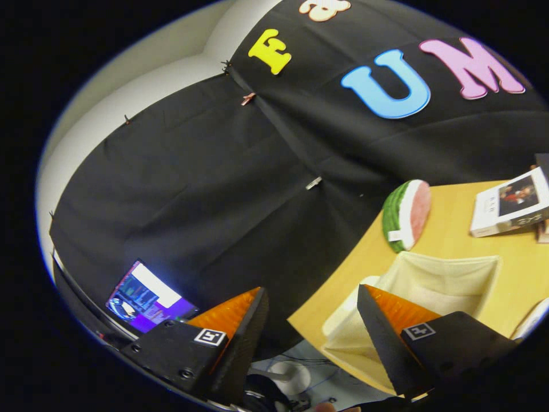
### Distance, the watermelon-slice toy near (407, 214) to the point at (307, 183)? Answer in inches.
About 26.7 inches

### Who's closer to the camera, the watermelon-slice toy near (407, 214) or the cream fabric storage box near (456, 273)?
The cream fabric storage box

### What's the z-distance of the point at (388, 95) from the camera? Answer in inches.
About 19.1 inches

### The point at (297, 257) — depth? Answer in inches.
About 39.6 inches

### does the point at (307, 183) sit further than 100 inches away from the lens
No

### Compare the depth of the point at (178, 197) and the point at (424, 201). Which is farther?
The point at (178, 197)

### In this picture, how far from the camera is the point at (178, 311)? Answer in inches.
About 27.9 inches

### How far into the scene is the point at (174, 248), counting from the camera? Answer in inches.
About 35.1 inches

